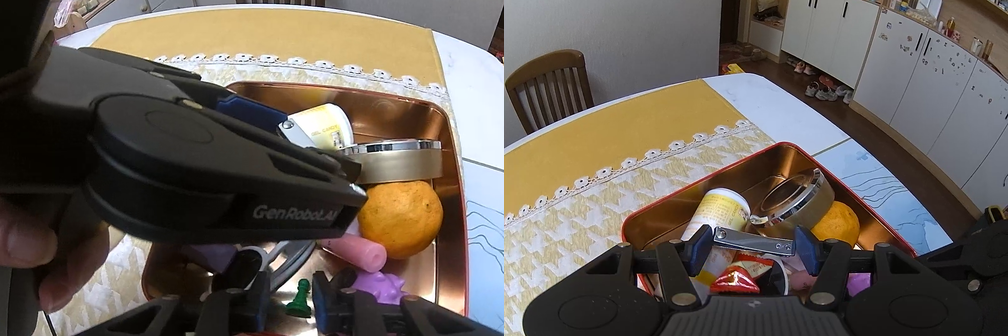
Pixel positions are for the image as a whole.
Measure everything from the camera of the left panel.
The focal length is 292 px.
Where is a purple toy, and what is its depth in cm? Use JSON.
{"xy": [380, 287], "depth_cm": 14.5}
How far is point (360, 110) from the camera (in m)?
0.219
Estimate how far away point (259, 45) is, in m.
0.344
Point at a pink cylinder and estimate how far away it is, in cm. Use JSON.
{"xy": [360, 255], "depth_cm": 15.3}
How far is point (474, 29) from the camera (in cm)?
80.5
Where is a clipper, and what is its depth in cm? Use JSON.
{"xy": [294, 132], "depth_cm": 17.5}
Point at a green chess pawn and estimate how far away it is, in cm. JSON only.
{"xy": [300, 298], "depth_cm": 18.2}
